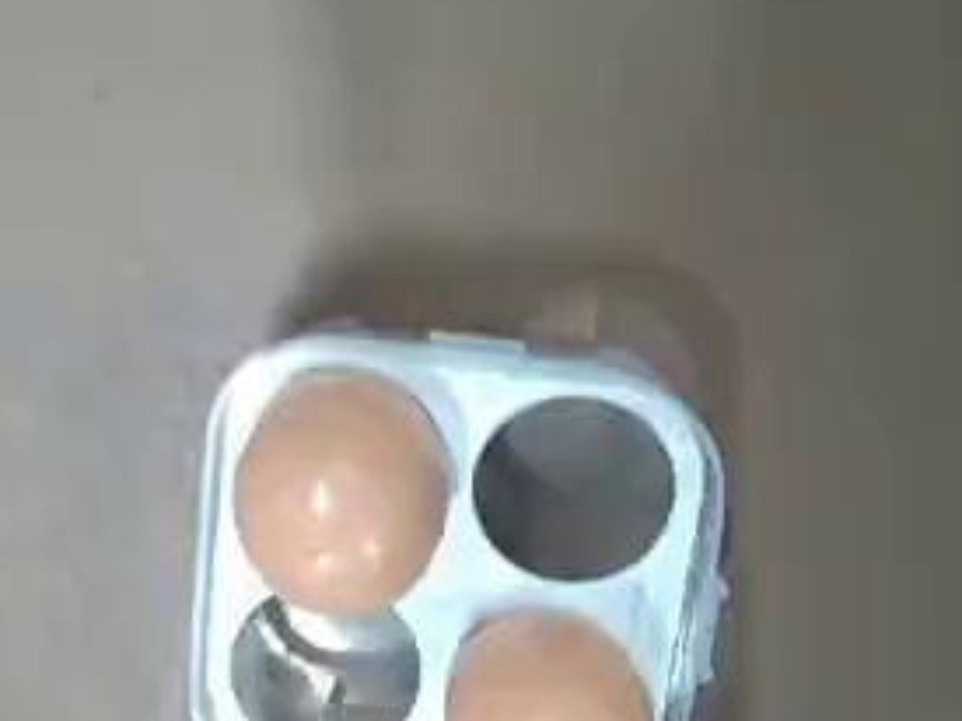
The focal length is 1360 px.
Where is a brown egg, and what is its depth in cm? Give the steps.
Pixel: (341, 474)
Opposite edges: (342, 372), (342, 614)
Size in the image = 614 - 372 = 242 px
Actual size ≈ 4.6 cm
Distance = focal length * actual size / size in the image = 1360 * 4.6 / 242 = 25.9 cm
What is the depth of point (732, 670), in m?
0.309
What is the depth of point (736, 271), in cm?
28.8
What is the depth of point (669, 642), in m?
0.274
